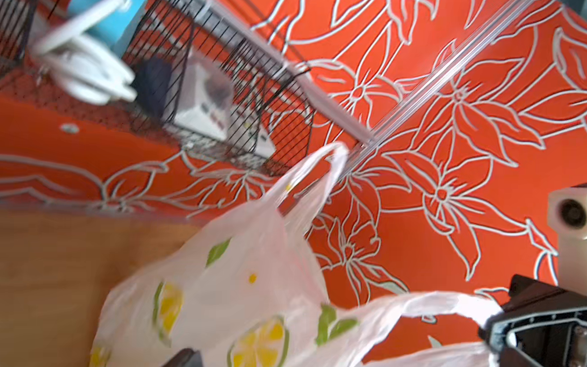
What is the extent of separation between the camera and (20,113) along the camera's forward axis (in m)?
0.451

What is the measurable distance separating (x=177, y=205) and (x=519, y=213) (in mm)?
749

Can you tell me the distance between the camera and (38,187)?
20.95 inches

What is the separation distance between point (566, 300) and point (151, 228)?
2.199 feet

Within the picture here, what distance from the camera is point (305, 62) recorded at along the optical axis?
0.557 meters

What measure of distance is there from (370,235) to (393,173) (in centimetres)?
17.2

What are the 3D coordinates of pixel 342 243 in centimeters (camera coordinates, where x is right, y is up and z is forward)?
(14.7, -16.3, 86.4)

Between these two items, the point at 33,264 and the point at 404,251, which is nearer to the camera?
the point at 33,264

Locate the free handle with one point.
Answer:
(327, 158)

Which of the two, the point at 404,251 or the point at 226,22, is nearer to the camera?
the point at 226,22

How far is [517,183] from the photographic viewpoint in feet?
1.981

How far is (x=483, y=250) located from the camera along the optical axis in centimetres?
62.7

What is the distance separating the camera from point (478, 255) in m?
0.630

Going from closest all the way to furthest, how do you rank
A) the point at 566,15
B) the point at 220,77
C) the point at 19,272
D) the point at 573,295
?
1. the point at 573,295
2. the point at 220,77
3. the point at 19,272
4. the point at 566,15

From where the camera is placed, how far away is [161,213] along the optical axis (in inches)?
27.51

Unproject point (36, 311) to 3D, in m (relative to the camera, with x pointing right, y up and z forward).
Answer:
(-0.319, -0.154, 0.451)

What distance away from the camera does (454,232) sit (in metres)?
0.673

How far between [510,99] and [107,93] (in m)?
0.766
